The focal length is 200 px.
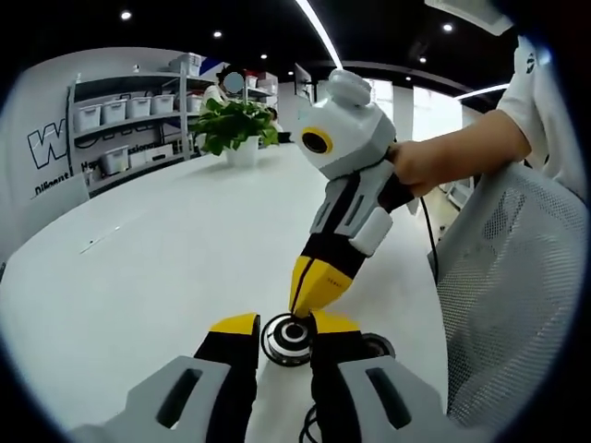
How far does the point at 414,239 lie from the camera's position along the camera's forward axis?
27.8 centimetres

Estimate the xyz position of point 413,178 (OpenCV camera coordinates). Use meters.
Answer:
(0.115, -0.044, 0.155)

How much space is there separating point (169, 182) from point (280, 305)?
67.0cm

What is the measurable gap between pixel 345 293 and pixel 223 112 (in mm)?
781

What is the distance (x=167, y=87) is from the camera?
1.83 m

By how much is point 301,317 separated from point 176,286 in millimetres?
148

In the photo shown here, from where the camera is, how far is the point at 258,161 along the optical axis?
858 millimetres

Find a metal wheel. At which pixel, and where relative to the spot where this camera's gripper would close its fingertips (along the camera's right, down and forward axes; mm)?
[287, 339], offset (-6, 26, 11)

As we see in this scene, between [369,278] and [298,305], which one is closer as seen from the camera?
[298,305]

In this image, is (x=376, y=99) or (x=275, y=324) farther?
(x=376, y=99)

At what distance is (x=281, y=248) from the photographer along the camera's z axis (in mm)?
263

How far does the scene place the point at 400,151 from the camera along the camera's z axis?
15.2cm

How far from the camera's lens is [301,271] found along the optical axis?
15.0cm

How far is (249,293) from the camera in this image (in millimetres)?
192

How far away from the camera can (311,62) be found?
3.69 metres

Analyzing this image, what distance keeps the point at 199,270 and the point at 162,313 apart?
75mm

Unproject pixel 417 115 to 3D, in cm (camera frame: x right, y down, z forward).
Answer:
(359.6, -311.0, 405.7)

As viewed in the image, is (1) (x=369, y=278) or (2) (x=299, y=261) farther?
(1) (x=369, y=278)
